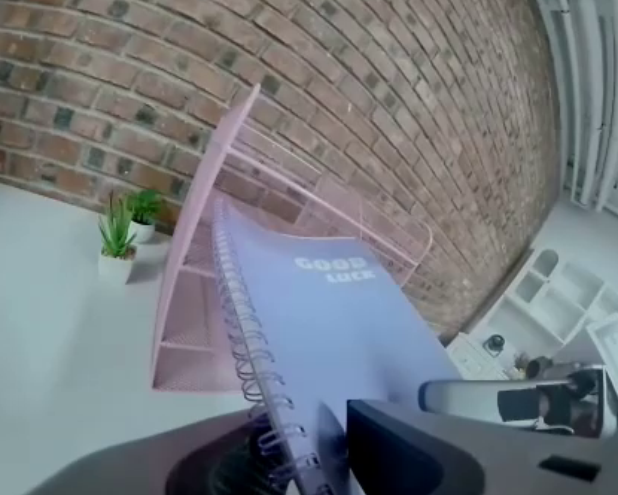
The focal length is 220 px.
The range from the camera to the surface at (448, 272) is 45.8 inches.
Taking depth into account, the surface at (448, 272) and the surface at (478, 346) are 42.3 inches apart.
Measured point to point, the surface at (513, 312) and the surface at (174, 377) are 98.3 inches apart.
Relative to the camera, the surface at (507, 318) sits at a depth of 62.8 inches.
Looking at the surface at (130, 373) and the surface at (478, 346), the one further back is the surface at (478, 346).
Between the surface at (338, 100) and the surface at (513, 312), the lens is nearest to the surface at (338, 100).
